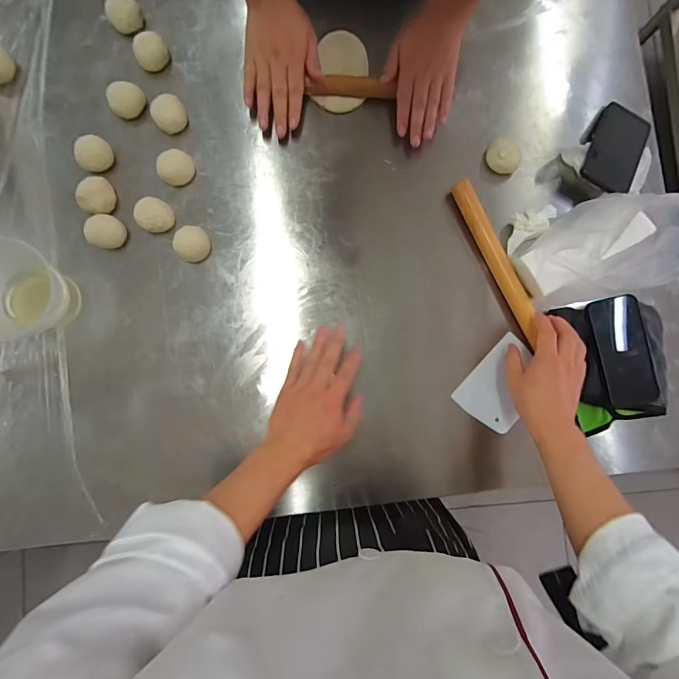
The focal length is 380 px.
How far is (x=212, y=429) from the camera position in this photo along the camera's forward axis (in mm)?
517

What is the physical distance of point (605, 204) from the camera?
0.496m

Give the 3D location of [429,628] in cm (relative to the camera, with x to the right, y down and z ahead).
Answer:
(6.0, 19.4, 25.5)

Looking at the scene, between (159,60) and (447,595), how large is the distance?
0.727 meters

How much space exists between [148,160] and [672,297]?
2.625 feet

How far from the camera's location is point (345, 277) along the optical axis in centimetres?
54.6

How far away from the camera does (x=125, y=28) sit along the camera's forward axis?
0.549 meters

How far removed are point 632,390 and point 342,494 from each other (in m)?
0.439

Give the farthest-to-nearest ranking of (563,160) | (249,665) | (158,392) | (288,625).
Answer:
(563,160), (158,392), (288,625), (249,665)

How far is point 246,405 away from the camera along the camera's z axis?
1.714 ft

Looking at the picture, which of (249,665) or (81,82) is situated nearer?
(249,665)

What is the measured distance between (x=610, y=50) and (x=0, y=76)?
89.2cm

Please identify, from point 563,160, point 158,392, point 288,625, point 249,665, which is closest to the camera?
point 249,665

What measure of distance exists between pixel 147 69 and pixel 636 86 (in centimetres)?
73.2

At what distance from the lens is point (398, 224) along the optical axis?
22.02 inches

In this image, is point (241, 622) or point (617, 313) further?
point (617, 313)

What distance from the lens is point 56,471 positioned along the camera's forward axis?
51.9cm

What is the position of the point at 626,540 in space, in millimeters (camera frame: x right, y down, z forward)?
(263, 183, 348)

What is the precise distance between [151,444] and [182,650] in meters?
0.325

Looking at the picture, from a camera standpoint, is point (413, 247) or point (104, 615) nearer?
point (104, 615)

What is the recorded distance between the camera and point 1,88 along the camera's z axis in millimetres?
537

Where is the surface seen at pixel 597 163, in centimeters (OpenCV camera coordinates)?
(37.7, -25.7, 55.8)

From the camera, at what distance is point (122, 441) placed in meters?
0.509
